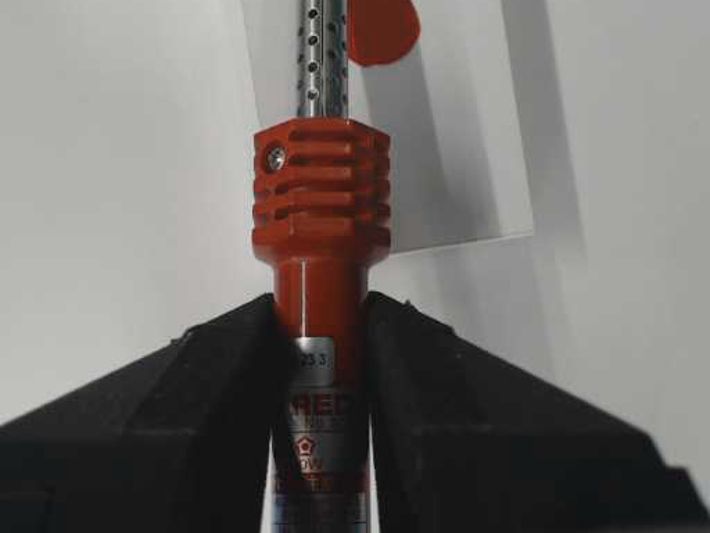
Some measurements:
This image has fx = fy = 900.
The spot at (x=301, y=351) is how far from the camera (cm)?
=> 14.7
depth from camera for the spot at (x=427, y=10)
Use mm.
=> 190
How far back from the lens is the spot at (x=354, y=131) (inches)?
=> 6.0
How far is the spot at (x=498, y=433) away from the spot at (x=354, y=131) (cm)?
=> 8.3
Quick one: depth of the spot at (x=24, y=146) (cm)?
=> 21.1
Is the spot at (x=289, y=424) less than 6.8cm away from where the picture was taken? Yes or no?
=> No.
